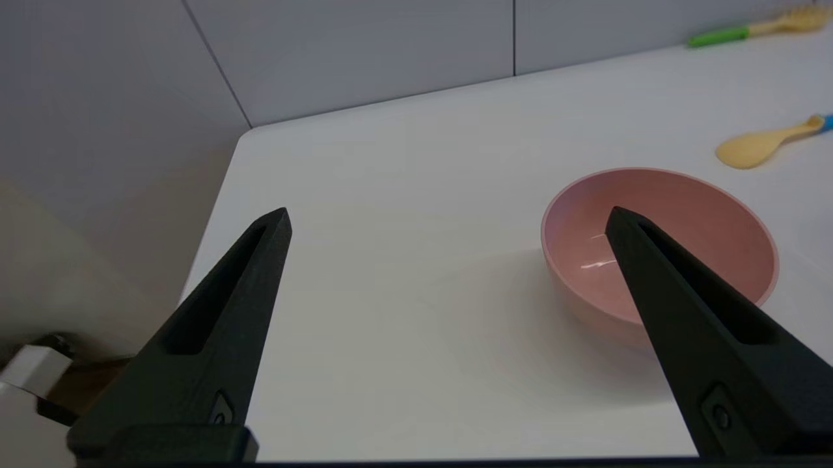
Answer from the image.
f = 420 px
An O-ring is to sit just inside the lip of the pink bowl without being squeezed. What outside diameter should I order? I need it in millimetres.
141
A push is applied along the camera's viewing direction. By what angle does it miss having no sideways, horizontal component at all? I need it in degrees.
44
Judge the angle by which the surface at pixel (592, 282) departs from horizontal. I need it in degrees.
4
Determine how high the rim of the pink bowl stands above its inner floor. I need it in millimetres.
70
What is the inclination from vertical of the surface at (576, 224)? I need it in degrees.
21
